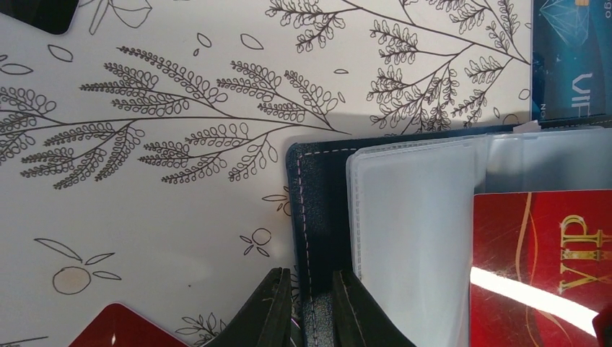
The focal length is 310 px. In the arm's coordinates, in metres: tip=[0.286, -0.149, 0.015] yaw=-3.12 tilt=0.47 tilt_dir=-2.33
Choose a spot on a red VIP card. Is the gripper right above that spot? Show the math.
Red VIP card: pixel (540, 292)
Where the gripper would land: (311, 283)
Error right in the picture: about 0.082 m
Error up in the picture: about -0.012 m
Picture right, in the arm's axes = (cos(yaw), sin(yaw)) = (cos(-3.12), sin(-3.12)) = (-1.000, -0.022)
Picture up, in the arm's axes = (-sin(yaw), cos(yaw)) = (0.022, -1.000)
Move = error right * picture right + error up * picture up = 0.082 * (-1.000, -0.022) + (-0.012) * (0.022, -1.000) = (-0.082, 0.010) m
Target = tip + move = (0.286, -0.149) + (-0.082, 0.010) = (0.204, -0.139) m
Length of the move = sqrt((-0.082)^2 + 0.010^2) = 0.083 m
Lined up (within 0.02 m)? 0.083 >= 0.02, so no
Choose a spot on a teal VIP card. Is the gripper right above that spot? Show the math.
Teal VIP card: pixel (572, 22)
Where the gripper would land: (311, 283)
Error right in the picture: about 0.118 m
Error up in the picture: about 0.091 m
Picture right, in the arm's axes = (cos(yaw), sin(yaw)) = (cos(-3.12), sin(-3.12)) = (-1.000, -0.022)
Picture up, in the arm's axes = (-sin(yaw), cos(yaw)) = (0.022, -1.000)
Move = error right * picture right + error up * picture up = 0.118 * (-1.000, -0.022) + 0.091 * (0.022, -1.000) = (-0.116, -0.094) m
Target = tip + move = (0.286, -0.149) + (-0.116, -0.094) = (0.170, -0.243) m
Length of the move = sqrt((-0.116)^2 + (-0.094)^2) = 0.149 m
Lined up (within 0.02 m)? 0.149 >= 0.02, so no
